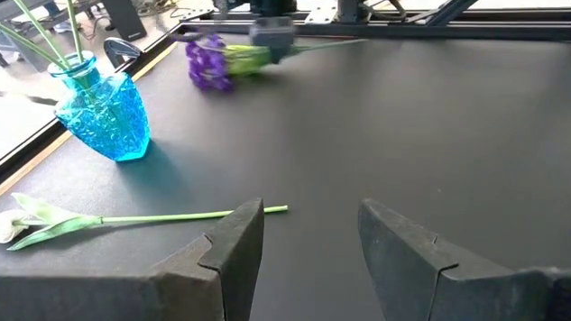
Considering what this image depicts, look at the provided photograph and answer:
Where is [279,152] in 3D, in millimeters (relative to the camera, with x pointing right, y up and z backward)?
(-7, 9, -347)

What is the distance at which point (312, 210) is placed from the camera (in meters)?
0.29

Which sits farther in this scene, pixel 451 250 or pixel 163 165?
pixel 163 165

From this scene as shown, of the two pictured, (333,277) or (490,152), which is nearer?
(333,277)

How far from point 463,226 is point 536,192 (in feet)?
0.27

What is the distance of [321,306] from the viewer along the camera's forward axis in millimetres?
226

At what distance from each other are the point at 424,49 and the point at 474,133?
200 mm

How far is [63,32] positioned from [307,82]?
4172 millimetres

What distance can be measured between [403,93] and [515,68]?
0.517 ft

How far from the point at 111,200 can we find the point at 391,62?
42.7 cm

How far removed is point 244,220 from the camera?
83 mm

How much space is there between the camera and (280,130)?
376 mm

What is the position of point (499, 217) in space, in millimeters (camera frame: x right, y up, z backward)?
(188, -50, -253)

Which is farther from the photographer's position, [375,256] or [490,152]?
[490,152]

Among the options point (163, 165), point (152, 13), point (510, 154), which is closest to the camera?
point (510, 154)

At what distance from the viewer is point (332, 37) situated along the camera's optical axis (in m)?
0.53

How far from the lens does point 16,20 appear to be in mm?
2965

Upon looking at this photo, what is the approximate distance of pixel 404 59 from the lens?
44.7cm

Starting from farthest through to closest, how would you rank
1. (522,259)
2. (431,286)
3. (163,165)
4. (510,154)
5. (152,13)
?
(152,13) > (163,165) > (510,154) > (522,259) > (431,286)

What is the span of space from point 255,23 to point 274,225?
0.867 ft

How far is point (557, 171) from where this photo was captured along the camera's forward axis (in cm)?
27.5

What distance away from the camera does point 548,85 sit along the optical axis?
1.183 feet

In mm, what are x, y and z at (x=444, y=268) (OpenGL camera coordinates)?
(33, -22, -60)
